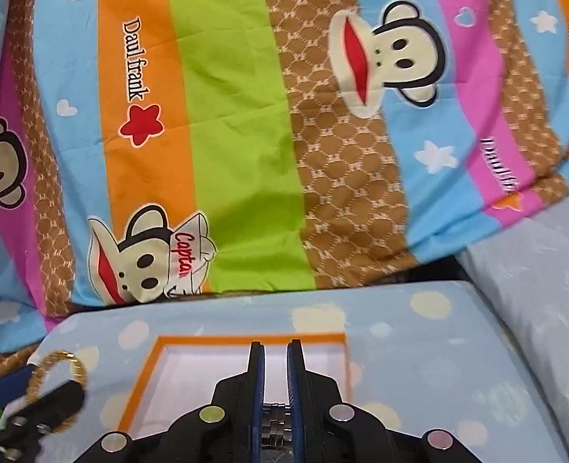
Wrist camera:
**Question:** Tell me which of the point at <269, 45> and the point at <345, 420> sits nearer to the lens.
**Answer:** The point at <345, 420>, I think.

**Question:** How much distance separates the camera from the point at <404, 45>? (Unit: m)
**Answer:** Somewhere near 0.413 m.

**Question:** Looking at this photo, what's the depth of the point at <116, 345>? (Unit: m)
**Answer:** That's 0.353 m.

